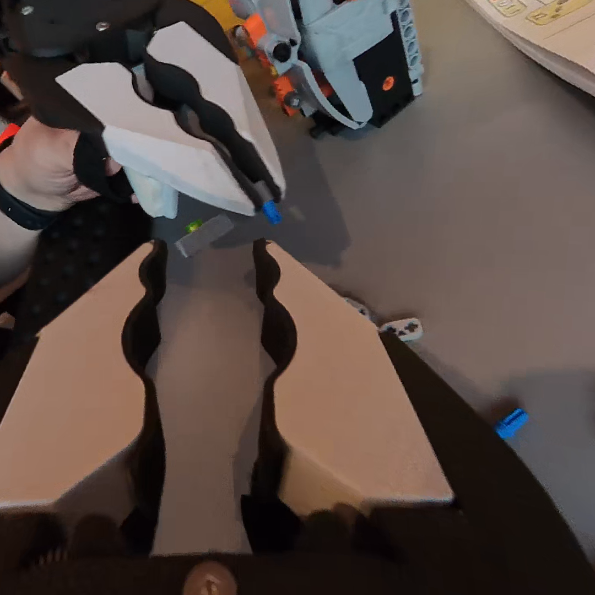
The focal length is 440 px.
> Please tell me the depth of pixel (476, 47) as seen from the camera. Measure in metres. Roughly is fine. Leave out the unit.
0.25
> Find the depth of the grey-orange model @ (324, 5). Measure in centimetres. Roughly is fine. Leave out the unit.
19
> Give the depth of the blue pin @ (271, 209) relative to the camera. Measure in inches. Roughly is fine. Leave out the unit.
6
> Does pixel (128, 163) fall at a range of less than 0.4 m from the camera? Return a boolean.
true
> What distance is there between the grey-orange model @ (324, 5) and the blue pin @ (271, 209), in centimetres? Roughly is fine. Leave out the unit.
10
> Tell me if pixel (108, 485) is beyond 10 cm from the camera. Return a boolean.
false
